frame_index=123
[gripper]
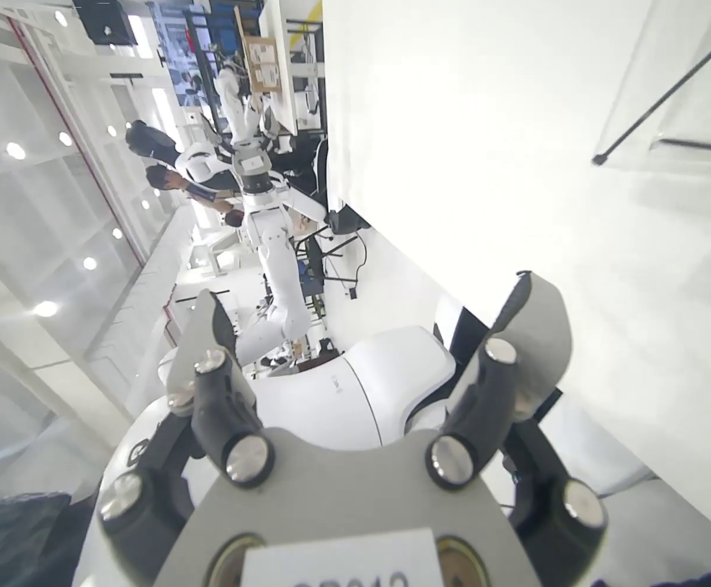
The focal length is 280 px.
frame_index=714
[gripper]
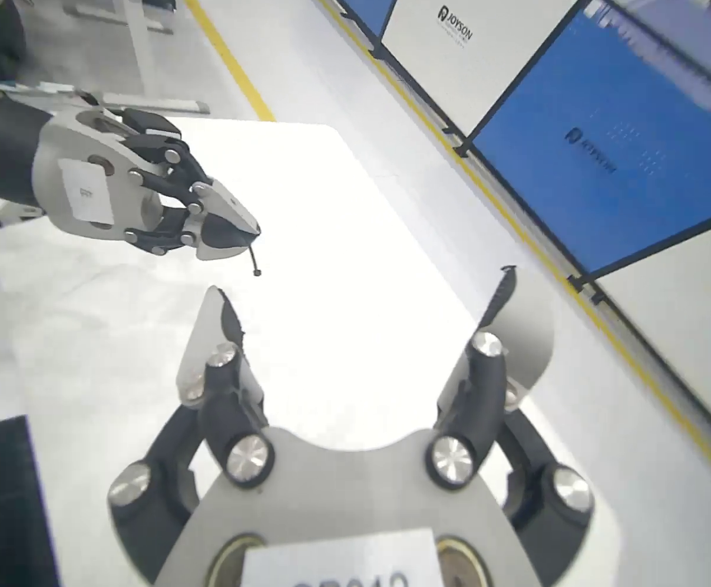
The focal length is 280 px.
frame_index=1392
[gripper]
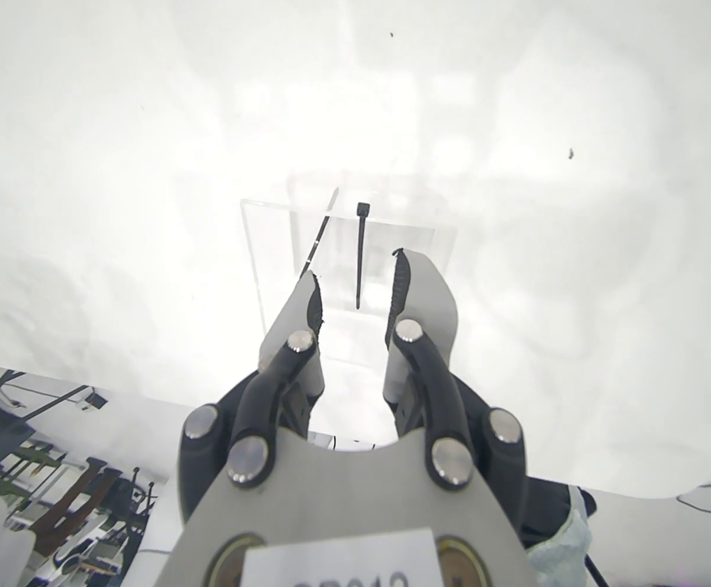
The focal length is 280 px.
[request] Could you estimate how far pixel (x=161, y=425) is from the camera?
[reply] 234.6 centimeters from the camera.
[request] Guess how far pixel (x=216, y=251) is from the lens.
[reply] 18.5 centimeters, roughly.
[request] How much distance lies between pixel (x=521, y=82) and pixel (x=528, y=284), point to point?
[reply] Best guess: 10.2 centimeters.
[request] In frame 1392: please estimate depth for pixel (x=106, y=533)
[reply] Looks like 302.6 centimeters.
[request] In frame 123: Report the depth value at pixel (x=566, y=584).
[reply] Estimated at 5.6 centimeters.
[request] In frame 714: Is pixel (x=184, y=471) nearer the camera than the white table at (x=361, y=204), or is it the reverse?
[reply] Pixel (x=184, y=471) is the nearer one.
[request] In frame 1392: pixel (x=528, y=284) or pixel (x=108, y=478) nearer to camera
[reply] Pixel (x=528, y=284), I think.
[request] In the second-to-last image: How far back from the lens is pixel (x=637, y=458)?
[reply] It's about 145.1 centimeters away.
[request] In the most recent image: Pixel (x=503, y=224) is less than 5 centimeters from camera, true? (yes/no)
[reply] no
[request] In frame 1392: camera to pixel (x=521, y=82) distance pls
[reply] It's 10.1 centimeters away.
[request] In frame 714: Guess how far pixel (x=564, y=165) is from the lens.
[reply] Its depth is about 171.5 centimeters.
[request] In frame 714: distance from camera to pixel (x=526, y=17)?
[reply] The depth is 159.4 centimeters.
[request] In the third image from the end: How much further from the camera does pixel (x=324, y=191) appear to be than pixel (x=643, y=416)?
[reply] Around 187.4 centimeters, I think.
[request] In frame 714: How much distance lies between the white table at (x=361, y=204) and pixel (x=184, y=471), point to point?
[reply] Straight line: 53.3 centimeters.
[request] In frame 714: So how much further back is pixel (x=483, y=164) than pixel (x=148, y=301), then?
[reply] Close to 180.2 centimeters.
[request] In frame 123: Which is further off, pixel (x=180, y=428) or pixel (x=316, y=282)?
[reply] Pixel (x=316, y=282) is more distant.
